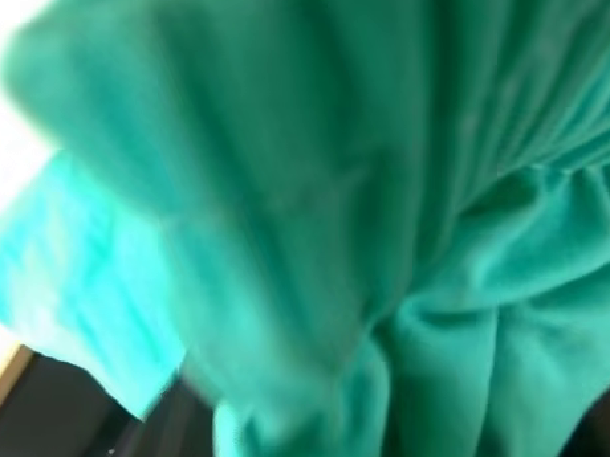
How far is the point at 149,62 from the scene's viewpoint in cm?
8.7

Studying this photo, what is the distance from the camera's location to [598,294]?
68 millimetres

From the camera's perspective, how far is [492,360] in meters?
0.065

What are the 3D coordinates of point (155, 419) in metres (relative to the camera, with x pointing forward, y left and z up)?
(0.064, 0.018, -0.024)

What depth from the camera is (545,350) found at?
66 millimetres

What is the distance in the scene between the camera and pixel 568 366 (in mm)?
65

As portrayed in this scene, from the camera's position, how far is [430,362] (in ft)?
0.210

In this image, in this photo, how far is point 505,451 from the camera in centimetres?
6.1

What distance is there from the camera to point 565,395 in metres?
0.062

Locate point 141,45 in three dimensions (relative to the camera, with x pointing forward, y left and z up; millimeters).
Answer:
(87, 27, 30)

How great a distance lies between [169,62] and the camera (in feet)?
0.285

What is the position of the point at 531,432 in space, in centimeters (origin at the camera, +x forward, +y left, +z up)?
(6.1, -2.7, -2.5)
